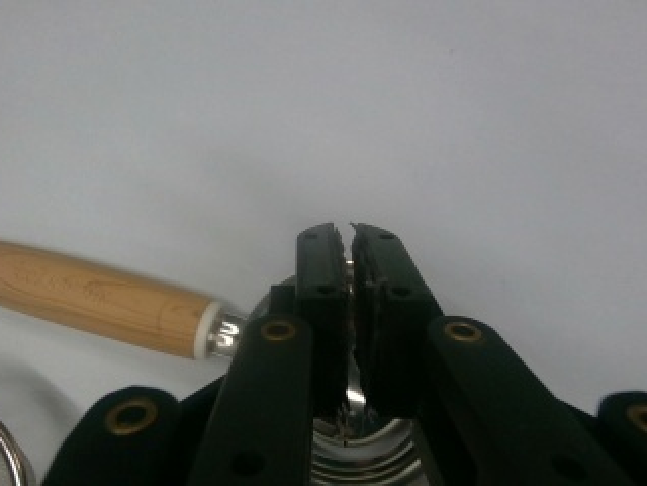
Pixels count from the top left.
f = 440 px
* **pixel <567, 114> camera distance (cm):** 21
* **pixel <245, 227> or pixel <223, 96> farther away:** pixel <223, 96>
* **pixel <478, 35> distance from viewpoint (cm):** 23
